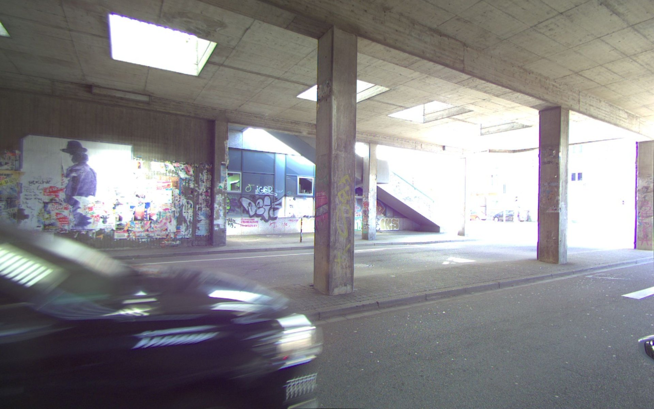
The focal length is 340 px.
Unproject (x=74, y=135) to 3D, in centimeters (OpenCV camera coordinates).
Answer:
(-779, -210, 1026)

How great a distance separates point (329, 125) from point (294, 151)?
42.2 ft

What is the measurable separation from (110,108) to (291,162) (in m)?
8.79

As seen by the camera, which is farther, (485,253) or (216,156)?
(216,156)

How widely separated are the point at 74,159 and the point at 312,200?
8.94 meters

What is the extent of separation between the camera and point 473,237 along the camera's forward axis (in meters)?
18.4

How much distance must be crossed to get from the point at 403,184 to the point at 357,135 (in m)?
5.28

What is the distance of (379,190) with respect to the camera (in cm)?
1938

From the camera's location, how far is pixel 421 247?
12.8 m

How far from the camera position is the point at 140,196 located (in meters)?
11.1

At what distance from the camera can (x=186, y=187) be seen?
1190 cm

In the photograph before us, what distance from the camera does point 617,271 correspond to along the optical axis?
26.7 ft

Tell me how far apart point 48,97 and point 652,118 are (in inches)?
803

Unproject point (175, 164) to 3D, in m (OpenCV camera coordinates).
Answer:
(-5.39, -1.42, 11.72)

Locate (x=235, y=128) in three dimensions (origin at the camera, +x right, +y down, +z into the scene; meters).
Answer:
(-4.55, -3.64, 16.20)

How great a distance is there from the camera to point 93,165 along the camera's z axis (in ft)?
34.5

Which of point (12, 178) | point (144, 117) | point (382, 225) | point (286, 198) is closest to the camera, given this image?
point (12, 178)

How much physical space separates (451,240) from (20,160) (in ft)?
52.9

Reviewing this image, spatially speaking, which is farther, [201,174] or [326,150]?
[201,174]

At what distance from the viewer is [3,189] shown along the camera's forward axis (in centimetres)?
942

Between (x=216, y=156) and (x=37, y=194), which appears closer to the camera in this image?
(x=37, y=194)

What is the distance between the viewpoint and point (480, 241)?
15.4m

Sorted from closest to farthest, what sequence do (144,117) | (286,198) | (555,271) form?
(555,271), (144,117), (286,198)
